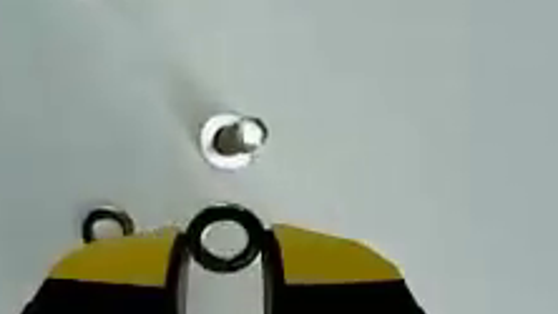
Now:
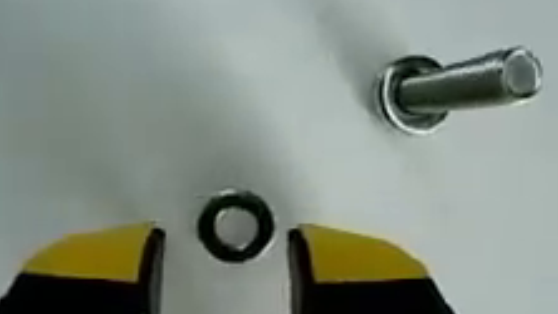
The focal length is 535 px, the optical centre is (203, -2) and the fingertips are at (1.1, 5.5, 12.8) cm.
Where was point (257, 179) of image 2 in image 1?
[136, 202]
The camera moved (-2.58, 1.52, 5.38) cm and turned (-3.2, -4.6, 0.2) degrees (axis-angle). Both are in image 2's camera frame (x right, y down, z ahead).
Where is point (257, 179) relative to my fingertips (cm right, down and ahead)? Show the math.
Same point in image 1: (136, 202)
Lens distortion: too large to triangulate
Depth by eye ≈ 13.2 cm
Right of the camera ≈ 1.4 cm
Down from the camera ≈ 4.7 cm
Offset = (right, down, depth) - fingertips = (1.4, 4.7, 13.2) - (1.1, 5.5, 12.8) = (0.3, -0.8, 0.4) cm
Is that point where the fingertips would close? yes
